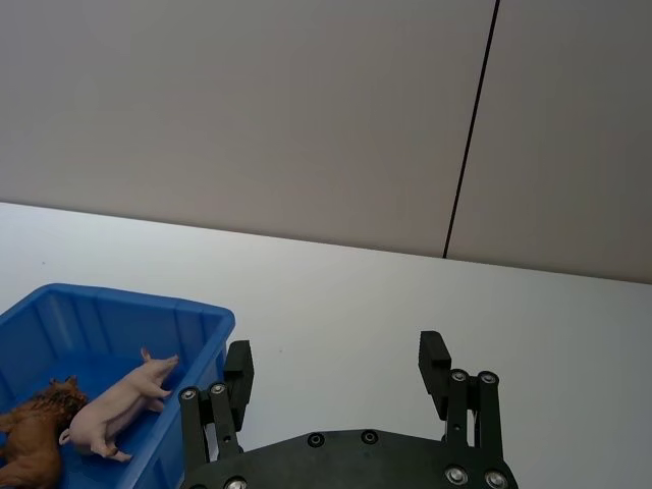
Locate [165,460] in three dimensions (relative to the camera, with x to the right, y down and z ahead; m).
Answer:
(-0.098, 0.133, 0.245)

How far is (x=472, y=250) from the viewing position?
53.3cm

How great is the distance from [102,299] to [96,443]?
117mm

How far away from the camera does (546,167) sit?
459 mm

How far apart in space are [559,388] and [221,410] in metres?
0.34

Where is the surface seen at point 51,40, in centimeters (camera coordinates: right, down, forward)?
(-34.4, -25.8, 50.0)

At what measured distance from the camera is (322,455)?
0.352 feet

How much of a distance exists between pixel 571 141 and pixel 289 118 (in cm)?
32.3

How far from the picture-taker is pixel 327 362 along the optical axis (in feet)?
1.25

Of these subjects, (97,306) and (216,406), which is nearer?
(216,406)

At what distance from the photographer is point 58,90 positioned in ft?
1.74

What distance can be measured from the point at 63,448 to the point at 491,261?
497mm

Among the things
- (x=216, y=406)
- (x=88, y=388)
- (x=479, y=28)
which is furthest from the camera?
(x=479, y=28)

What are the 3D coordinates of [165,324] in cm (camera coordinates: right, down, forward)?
(-13.4, 6.7, 33.7)

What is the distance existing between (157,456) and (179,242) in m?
0.36

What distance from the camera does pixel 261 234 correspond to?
1.916 feet

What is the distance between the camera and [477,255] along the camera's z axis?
0.54 metres

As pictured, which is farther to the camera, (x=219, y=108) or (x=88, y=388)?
(x=219, y=108)

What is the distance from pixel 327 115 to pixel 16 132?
45.8cm

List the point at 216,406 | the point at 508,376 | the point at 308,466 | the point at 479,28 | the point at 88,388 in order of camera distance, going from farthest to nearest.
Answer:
the point at 479,28 → the point at 508,376 → the point at 88,388 → the point at 216,406 → the point at 308,466

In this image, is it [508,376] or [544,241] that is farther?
[544,241]

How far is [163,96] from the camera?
1.673 feet

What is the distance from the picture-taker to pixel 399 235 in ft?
1.78
